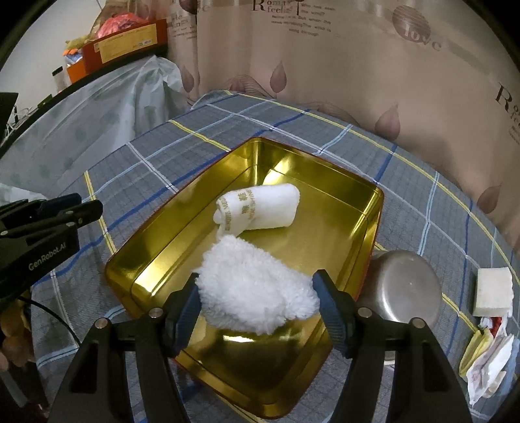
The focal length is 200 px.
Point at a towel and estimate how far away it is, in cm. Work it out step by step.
Position in the image: (262, 206)
Endpoints: (213, 217), (298, 201)
Size in the image = √((298 - 213)² + (217 - 201)²) = 86 px
Actual size ≈ 8.2 cm
Depth = focal length · actual size / size in the image = 200 · 8.2 / 86 = 19.1 cm
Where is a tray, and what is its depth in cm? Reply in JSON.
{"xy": [264, 373], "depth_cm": 13.0}
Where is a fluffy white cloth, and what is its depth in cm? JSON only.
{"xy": [248, 291], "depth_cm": 10.2}
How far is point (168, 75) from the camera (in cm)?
59.8
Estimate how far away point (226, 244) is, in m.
0.121
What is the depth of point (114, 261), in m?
0.137
